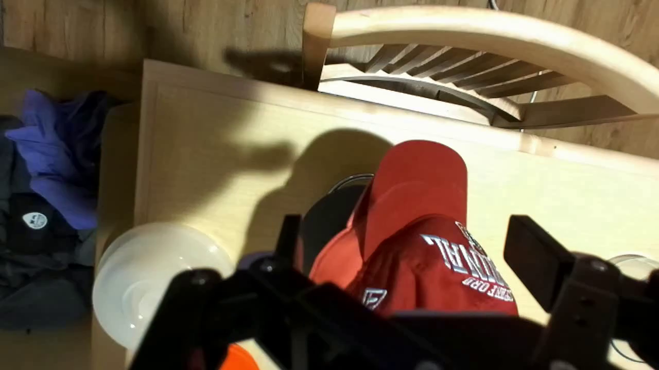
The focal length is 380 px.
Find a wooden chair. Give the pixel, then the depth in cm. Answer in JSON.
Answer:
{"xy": [464, 23], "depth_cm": 39.5}

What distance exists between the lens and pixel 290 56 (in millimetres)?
1266

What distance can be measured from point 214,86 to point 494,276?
1.315 feet

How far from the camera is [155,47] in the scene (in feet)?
4.119

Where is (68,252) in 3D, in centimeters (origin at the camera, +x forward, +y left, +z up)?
(74.2, 52.0, -13.2)

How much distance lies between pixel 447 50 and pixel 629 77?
0.214 m

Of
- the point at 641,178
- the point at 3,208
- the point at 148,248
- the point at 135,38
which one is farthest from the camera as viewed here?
the point at 135,38

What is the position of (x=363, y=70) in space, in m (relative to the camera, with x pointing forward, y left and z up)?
(0.708, -0.057, 0.216)

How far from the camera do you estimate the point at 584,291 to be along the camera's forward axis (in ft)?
0.312

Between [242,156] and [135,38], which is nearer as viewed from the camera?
[242,156]

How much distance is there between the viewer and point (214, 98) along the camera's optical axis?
50.2 centimetres

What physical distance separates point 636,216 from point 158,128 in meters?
0.717

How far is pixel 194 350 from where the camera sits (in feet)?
0.269

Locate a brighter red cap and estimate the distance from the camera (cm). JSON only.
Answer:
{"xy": [334, 261], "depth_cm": 31.4}

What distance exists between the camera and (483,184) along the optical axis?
55.5cm

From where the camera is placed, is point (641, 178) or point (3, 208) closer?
point (641, 178)

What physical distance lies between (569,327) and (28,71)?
1.013 meters

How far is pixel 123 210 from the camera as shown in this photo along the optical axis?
2.104 ft

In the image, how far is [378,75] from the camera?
71.2 centimetres
